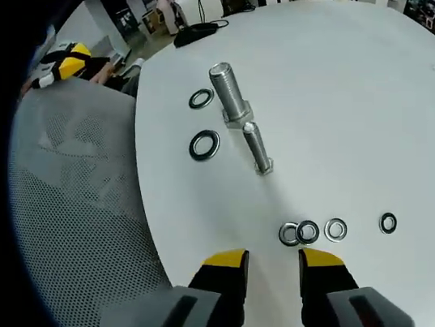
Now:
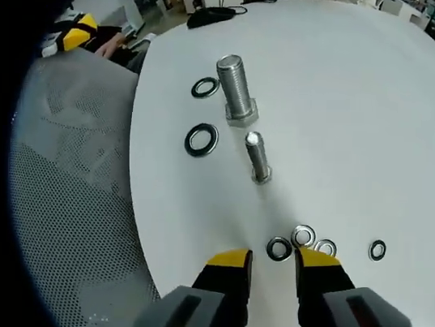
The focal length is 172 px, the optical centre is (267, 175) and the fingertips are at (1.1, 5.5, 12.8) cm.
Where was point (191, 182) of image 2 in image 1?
[199, 184]
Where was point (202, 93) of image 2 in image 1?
[199, 104]
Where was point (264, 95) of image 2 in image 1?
[257, 99]
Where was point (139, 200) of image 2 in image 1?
[152, 213]
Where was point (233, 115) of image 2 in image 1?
[230, 118]
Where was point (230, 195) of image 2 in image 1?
[236, 191]
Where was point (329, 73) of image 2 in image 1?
[314, 68]
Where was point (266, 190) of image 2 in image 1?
[269, 180]
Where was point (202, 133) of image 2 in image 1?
[205, 139]
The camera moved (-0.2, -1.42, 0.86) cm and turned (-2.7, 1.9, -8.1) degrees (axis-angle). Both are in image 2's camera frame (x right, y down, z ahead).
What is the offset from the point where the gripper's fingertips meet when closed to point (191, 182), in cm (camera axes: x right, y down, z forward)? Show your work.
In image 1: (199, 184)
Lens distortion: small
With the camera's turn undone = (199, 184) rotated by (2.7, -1.9, 8.1) degrees = (192, 166)
Parallax in y = 166 - 182 = -16 px
Pixels from centre = 166 - 175 = -9 px
Depth = (focal length × move down - pixels from centre × move ahead) / parallax = (172 × (-1.42) - (-9) × 0.86) / (-16) = (-244.24 - (-7.74)) / (-16) = -236.5 / (-16) = 14.8 cm
Right of the camera ≈ -7.0 cm
Down from the camera ≈ 0.6 cm
Offset = (right, down, depth) - fingertips = (-7.0, 0.6, 14.8) - (1.1, 5.5, 12.8) = (-8.1, -4.9, 2.0) cm
Between the fingers? no
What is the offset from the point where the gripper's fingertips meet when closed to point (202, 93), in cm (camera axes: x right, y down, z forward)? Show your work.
In image 1: (199, 104)
Lens distortion: too large to triangulate
Depth ≈ 17.3 cm
Right of the camera ≈ -7.5 cm
Down from the camera ≈ -9.5 cm
Offset = (right, down, depth) - fingertips = (-7.5, -9.5, 17.3) - (1.1, 5.5, 12.8) = (-8.6, -15.0, 4.5) cm
Between the fingers? no
